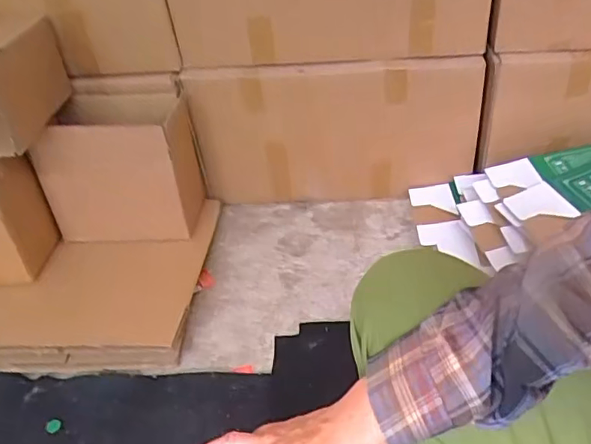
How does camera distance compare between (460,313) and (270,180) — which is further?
(270,180)

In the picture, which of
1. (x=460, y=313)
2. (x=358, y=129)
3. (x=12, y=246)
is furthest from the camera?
(x=358, y=129)

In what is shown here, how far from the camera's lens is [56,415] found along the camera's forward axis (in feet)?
2.953

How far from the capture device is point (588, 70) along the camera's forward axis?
1.018m

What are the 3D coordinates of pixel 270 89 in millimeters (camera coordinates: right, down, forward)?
(-48, -256, 1067)

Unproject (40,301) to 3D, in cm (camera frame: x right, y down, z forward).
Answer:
(-44.7, 14.0, 100.8)

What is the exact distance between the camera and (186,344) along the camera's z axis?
0.965 m

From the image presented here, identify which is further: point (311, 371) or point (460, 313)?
point (311, 371)

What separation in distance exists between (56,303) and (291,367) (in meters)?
0.437

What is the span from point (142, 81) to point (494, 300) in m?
0.887

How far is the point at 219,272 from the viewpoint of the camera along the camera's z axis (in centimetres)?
109.4

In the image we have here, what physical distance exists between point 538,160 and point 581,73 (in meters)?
0.185

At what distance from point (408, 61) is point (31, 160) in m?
0.711

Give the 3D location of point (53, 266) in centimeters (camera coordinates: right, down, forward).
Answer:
(-45.4, 8.4, 107.4)

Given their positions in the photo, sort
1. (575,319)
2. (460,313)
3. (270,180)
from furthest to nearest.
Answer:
(270,180)
(460,313)
(575,319)

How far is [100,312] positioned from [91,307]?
22mm

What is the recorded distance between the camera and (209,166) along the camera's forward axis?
3.966 ft

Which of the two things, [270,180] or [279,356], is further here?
[270,180]

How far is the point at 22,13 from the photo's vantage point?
105.6cm

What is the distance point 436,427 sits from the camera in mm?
348

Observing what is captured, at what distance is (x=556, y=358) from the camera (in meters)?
0.331

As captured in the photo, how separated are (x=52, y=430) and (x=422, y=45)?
0.892 meters

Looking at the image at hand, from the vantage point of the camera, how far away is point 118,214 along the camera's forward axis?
43.42 inches
